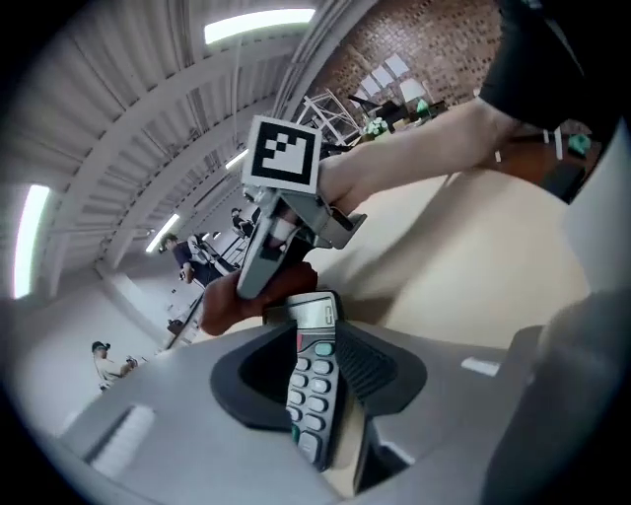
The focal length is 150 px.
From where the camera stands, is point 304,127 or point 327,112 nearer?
point 304,127

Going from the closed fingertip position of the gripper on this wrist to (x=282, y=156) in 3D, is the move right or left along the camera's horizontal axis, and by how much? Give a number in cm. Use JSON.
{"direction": "left", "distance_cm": 3.5}

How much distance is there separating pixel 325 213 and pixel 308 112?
3.160m

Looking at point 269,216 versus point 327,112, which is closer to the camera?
point 269,216

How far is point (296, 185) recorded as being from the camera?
12.6 centimetres

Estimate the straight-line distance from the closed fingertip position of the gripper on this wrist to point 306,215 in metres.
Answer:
0.093

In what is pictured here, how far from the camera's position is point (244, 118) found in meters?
2.365

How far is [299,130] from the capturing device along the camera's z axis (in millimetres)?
118

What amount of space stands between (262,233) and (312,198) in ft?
0.193

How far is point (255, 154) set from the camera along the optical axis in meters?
0.110

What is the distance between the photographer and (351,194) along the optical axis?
168mm

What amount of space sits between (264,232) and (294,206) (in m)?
0.039

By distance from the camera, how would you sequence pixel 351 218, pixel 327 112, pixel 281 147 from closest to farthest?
pixel 281 147 < pixel 351 218 < pixel 327 112

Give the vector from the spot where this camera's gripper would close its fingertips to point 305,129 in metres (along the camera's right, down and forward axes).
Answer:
(-0.016, -0.168, 0.009)

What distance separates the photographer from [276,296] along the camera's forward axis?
0.571 feet

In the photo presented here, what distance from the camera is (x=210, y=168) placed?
3.378 metres

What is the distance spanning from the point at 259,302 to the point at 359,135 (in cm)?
319.5

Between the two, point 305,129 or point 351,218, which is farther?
point 351,218

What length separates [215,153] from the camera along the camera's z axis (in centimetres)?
298.9

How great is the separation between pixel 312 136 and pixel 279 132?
0.031 metres

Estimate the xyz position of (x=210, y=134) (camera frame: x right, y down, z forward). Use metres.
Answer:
(-2.061, -2.315, 2.172)

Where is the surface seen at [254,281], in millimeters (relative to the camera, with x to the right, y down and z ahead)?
(-64, 35, 154)

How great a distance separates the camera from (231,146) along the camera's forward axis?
3241 millimetres

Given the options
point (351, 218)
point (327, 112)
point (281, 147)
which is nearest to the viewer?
point (281, 147)

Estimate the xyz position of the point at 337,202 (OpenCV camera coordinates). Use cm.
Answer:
(2.9, -5.6, 17.0)

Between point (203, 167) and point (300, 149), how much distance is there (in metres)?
4.620
